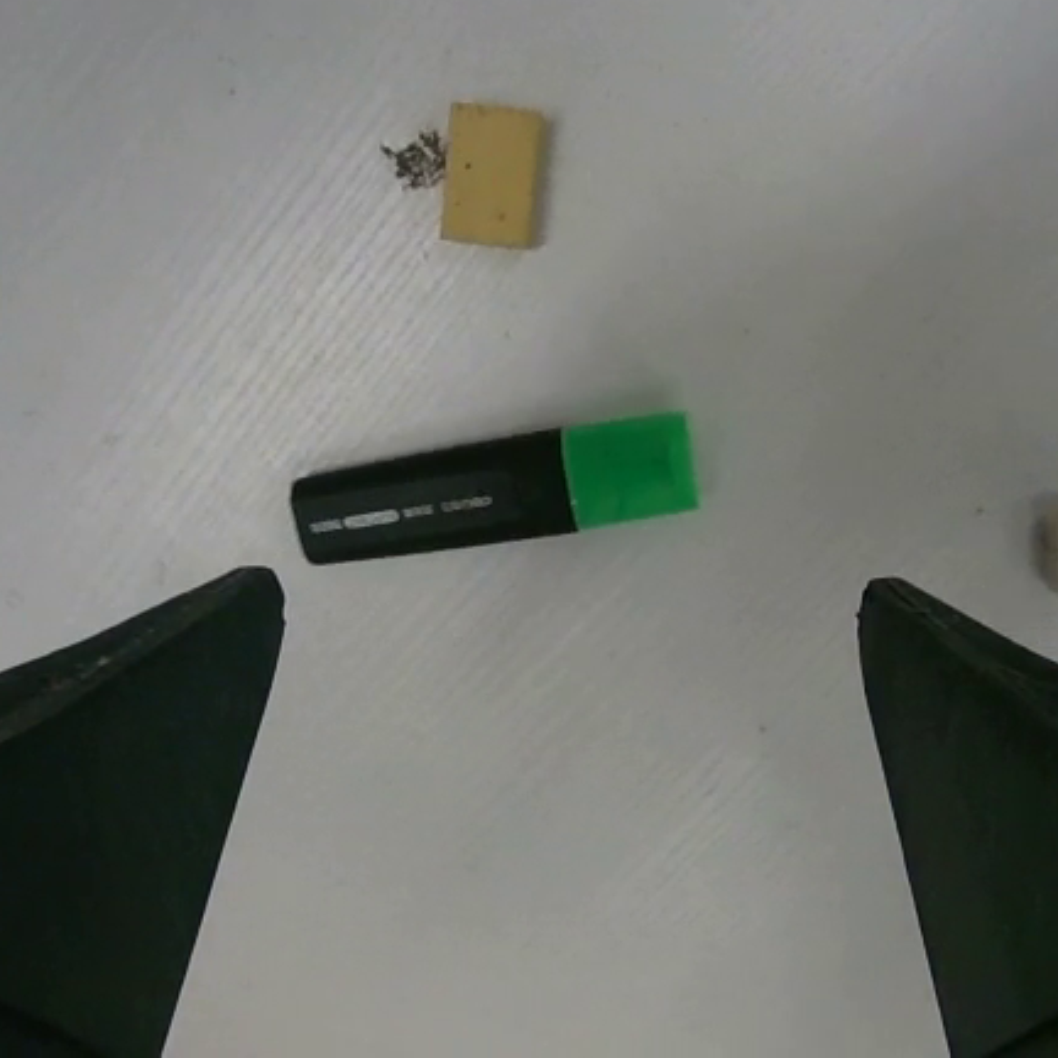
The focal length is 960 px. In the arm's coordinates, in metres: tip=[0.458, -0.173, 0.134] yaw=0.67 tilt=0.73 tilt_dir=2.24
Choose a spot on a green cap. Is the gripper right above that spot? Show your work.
Green cap: at (628, 468)
Going straight down, the gripper lands at: (577, 498)
Gap right in the image ≈ 0.013 m
Gap up in the image ≈ 0.007 m
Image right, in the arm's axes = (cos(yaw), sin(yaw)) = (cos(0.67), sin(0.67)) = (0.784, 0.621)
Image up, in the arm's axes = (-sin(yaw), cos(yaw)) = (-0.621, 0.784)
Move = gap right × image right + gap up × image up = 0.013 × (0.784, 0.621) + 0.007 × (-0.621, 0.784) = (0.006, 0.014) m
Target = tip + move = (0.458, -0.173) + (0.006, 0.014) = (0.464, -0.159) m
Distance to move = √(0.006² + 0.014²) = 0.015 m
Lined up (within 0.02 m)? 0.015 < 0.02, so yes
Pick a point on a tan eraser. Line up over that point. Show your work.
Tan eraser: at (493, 140)
Going straight down, the gripper lands at: (577, 498)
Gap right in the image ≈ -0.019 m
Gap up in the image ≈ 0.085 m
Image right, in the arm's axes = (cos(yaw), sin(yaw)) = (cos(0.67), sin(0.67)) = (0.784, 0.621)
Image up, in the arm's axes = (-sin(yaw), cos(yaw)) = (-0.621, 0.784)
Move = gap right × image right + gap up × image up = -0.019 × (0.784, 0.621) + 0.085 × (-0.621, 0.784) = (-0.068, 0.055) m
Target = tip + move = (0.458, -0.173) + (-0.068, 0.055) = (0.390, -0.118) m
Distance to move = √((-0.068)² + 0.055²) = 0.087 m
Lined up before moving (within 0.02 m)? 0.087 ≥ 0.02, so no
